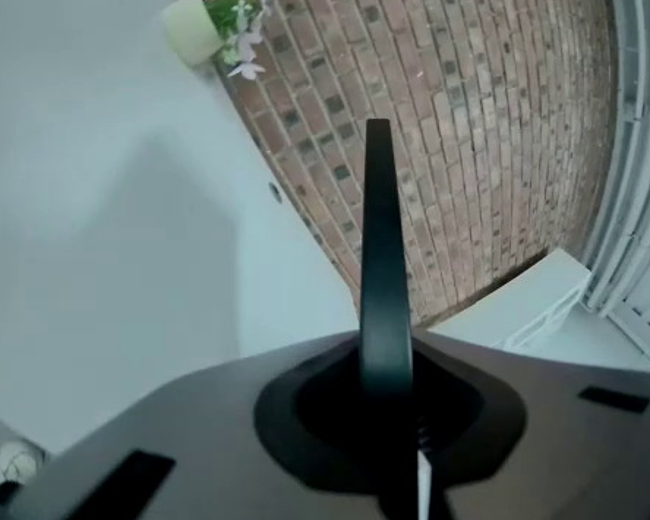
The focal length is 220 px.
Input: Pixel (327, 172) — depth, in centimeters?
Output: 60.8
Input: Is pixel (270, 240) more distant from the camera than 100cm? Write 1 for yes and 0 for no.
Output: 0
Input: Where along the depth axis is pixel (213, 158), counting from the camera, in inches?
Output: 12.4
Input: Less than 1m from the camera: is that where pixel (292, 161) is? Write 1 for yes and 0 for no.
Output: 1
